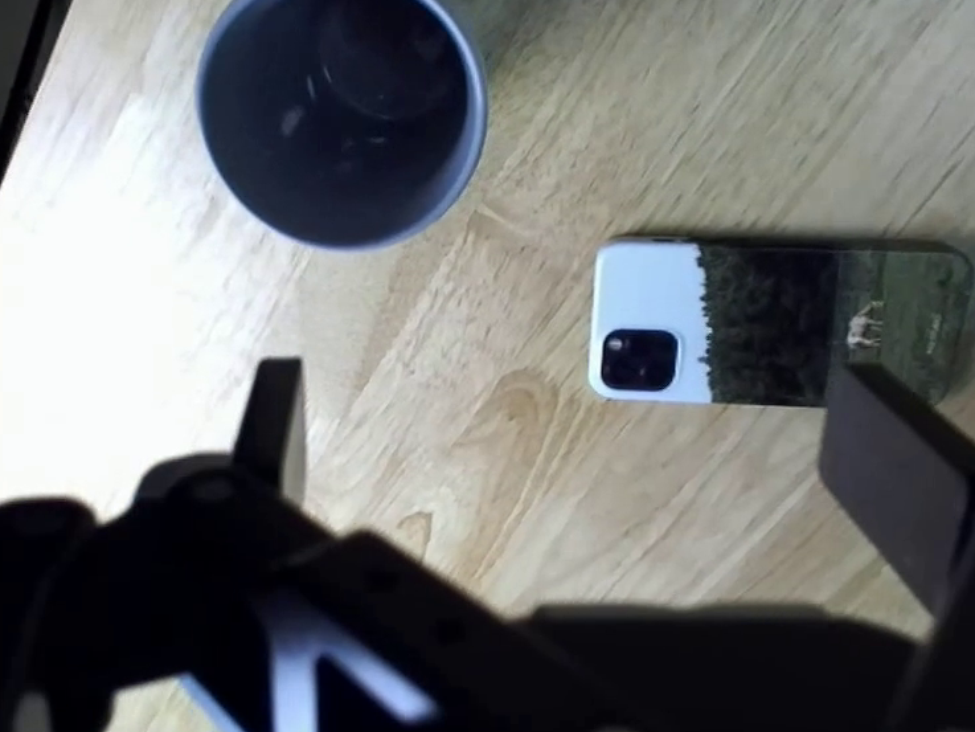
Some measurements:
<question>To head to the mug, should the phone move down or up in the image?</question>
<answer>up</answer>
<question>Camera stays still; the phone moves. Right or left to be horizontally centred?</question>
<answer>left</answer>
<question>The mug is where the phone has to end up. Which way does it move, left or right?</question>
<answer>left</answer>
